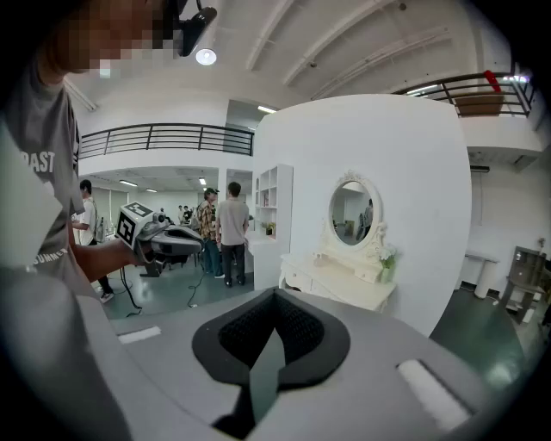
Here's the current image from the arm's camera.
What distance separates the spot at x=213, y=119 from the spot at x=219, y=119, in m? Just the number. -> 0.203
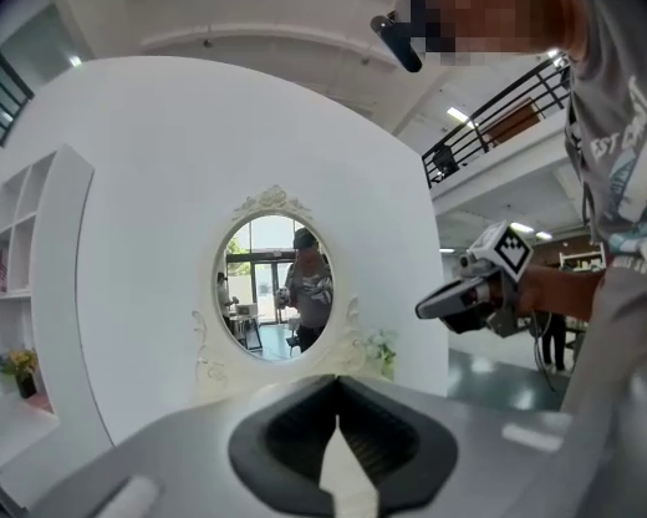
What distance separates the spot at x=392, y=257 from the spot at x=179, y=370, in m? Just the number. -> 1.025
